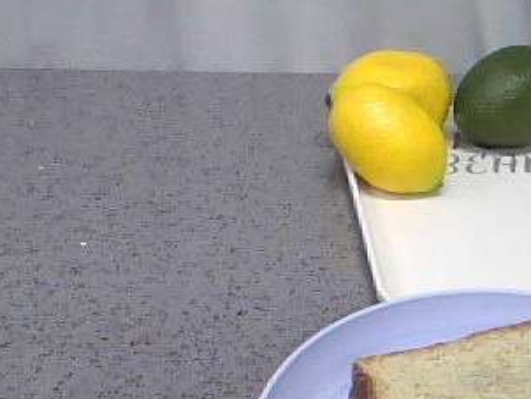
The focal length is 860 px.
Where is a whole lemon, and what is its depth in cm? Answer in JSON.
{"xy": [384, 132], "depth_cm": 51.3}
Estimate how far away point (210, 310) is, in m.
0.436
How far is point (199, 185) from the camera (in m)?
0.549
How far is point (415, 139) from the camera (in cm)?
51.3
